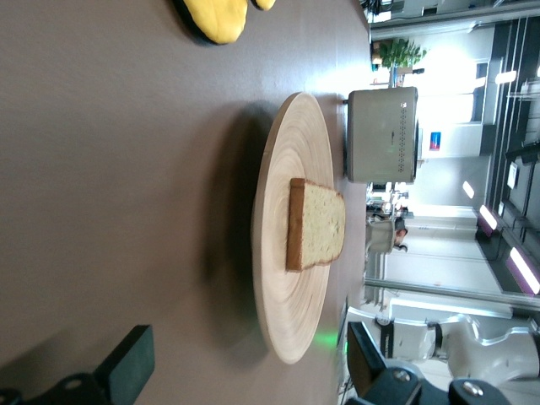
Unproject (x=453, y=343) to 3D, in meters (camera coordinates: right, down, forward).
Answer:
(0.506, 0.386, 0.907)

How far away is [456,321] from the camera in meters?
0.957

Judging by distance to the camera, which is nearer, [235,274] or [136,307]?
[136,307]

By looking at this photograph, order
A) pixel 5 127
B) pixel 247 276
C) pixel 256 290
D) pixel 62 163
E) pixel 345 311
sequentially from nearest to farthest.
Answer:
pixel 5 127 < pixel 62 163 < pixel 256 290 < pixel 247 276 < pixel 345 311

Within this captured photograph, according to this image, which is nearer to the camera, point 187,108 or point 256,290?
point 187,108

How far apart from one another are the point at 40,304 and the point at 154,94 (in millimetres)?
126

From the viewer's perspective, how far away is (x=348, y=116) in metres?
0.856

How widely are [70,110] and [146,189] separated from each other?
60 mm

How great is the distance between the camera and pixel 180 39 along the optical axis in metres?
0.214

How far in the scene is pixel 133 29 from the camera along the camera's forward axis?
0.178 metres

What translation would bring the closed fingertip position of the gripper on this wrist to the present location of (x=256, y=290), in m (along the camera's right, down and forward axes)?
(-0.002, 0.002, 0.083)

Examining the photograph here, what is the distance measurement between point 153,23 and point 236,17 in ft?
0.248

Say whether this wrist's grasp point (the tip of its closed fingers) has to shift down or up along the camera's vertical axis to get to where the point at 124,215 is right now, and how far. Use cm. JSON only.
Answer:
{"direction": "up", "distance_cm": 5.7}

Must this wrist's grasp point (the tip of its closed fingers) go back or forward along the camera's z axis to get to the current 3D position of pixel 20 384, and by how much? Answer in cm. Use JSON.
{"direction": "back", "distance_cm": 3.4}

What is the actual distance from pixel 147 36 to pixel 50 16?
59mm

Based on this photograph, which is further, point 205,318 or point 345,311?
point 345,311

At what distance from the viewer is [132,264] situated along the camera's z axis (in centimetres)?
18.5

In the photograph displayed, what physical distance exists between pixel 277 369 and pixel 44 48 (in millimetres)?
431

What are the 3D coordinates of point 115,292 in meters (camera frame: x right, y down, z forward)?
(-0.084, 0.046, 0.174)

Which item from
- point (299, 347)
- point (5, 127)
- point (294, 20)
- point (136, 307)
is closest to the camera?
point (5, 127)

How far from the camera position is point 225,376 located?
0.980ft

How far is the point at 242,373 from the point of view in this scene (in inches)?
13.17

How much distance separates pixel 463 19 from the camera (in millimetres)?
1206

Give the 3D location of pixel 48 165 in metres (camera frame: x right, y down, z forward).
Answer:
(-0.095, -0.017, 0.137)

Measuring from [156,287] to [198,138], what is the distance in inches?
4.28

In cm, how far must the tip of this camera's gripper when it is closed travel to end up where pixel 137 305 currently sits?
7.3

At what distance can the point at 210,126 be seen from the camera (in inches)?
10.05
